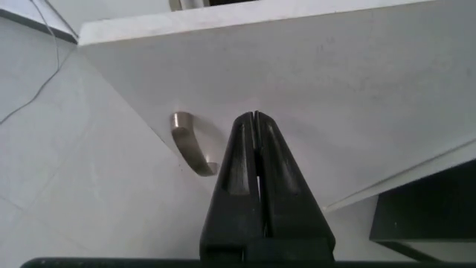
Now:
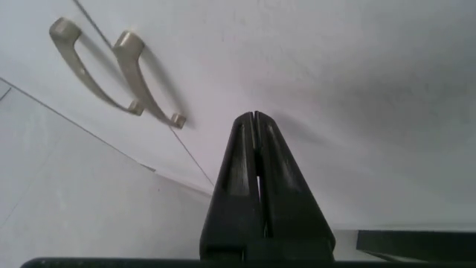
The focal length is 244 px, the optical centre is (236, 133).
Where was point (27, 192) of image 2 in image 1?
[66, 160]
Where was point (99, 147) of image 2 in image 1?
[132, 124]
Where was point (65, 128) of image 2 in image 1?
[102, 106]
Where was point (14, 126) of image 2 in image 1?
[59, 102]
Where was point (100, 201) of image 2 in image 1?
[130, 172]
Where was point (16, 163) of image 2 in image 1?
[59, 134]
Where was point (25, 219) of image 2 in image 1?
[64, 183]
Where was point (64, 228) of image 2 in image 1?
[96, 194]
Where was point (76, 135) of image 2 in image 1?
[112, 113]
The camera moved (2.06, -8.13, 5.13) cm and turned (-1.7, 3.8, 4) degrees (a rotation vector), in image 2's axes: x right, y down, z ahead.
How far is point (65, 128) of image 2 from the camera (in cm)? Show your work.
Same point in image 1: (102, 106)
Lens distortion: small
Corrected for the turn = (102, 106) rotated by (1.7, -3.8, -4) degrees = (78, 108)
Parallax in y = 108 - 128 = -20 px
Pixels from centre = 108 - 133 = -25 px
Depth = (focal length × move down - pixels from centre × move ahead) / parallax = (244 × (-8.13) - (-25) × 5.13) / (-20) = (-1983.72 - (-128.25)) / (-20) = -1855.47 / (-20) = 92.8 cm
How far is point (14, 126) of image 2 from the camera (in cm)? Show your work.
Same point in image 1: (59, 102)
Lens distortion: small
Corrected for the turn = (59, 102) rotated by (1.7, -3.8, -4) degrees = (30, 107)
Parallax in y = 107 - 126 = -19 px
Pixels from centre = 107 - 133 = -26 px
Depth = (focal length × move down - pixels from centre × move ahead) / parallax = (244 × (-8.13) - (-26) × 5.13) / (-19) = (-1983.72 - (-133.38)) / (-19) = -1850.34 / (-19) = 97.4 cm
